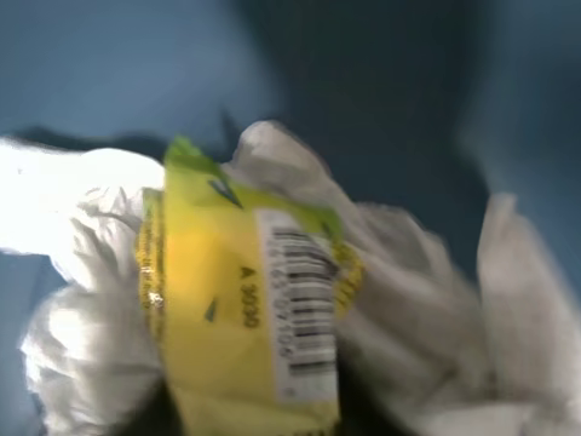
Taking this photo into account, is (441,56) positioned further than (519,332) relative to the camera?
Yes

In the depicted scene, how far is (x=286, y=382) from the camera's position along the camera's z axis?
64mm

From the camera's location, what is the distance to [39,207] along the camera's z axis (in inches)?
3.68

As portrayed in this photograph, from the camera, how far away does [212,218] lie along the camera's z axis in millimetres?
70

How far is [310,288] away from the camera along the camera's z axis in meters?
0.070

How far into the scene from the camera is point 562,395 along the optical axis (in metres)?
0.105

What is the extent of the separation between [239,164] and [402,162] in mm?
52

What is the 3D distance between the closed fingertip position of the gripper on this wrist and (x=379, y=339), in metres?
0.031

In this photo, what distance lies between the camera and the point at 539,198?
0.138m

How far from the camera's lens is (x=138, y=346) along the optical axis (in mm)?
83

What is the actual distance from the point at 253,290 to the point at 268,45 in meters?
0.084

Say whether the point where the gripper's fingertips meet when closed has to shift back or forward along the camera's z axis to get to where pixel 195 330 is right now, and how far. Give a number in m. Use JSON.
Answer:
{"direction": "back", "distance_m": 0.031}

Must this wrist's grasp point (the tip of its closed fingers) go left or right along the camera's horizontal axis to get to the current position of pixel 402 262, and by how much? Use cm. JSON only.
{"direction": "right", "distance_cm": 4.0}

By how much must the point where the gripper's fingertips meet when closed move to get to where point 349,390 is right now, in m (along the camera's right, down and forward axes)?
(0.020, -0.005, -0.027)

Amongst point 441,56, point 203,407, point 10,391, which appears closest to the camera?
point 203,407

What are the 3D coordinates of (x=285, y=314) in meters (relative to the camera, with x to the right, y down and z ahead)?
(-0.001, 0.016, 0.066)

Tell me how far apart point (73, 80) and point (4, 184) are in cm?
3.5

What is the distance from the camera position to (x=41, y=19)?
0.104m

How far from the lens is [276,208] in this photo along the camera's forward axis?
7.6 cm

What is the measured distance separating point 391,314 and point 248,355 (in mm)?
48

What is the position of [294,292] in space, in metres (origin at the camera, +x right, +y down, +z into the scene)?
(0.001, 0.013, 0.068)

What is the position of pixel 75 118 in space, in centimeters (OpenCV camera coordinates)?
(-6.0, -2.8, 10.4)

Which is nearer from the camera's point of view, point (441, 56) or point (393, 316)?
point (393, 316)

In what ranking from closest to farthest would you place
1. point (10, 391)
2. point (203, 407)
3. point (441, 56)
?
point (203, 407), point (10, 391), point (441, 56)

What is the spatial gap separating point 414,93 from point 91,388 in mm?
121
